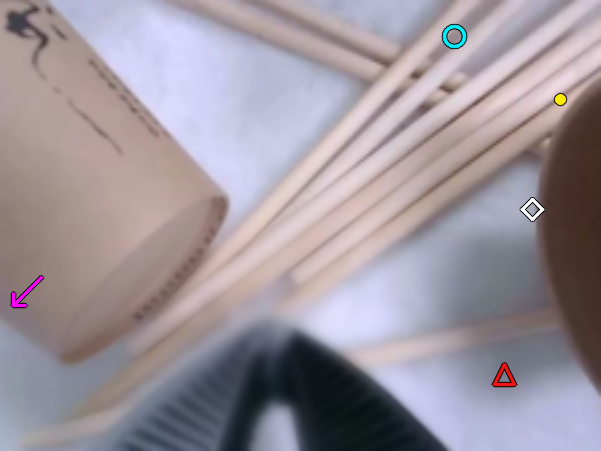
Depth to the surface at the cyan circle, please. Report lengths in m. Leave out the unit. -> 0.148
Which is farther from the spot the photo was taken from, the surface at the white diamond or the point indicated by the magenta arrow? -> surface at the white diamond
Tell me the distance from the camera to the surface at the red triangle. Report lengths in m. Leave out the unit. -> 0.130
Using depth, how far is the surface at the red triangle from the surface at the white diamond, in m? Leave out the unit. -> 0.044
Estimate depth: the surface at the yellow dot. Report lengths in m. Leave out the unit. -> 0.133
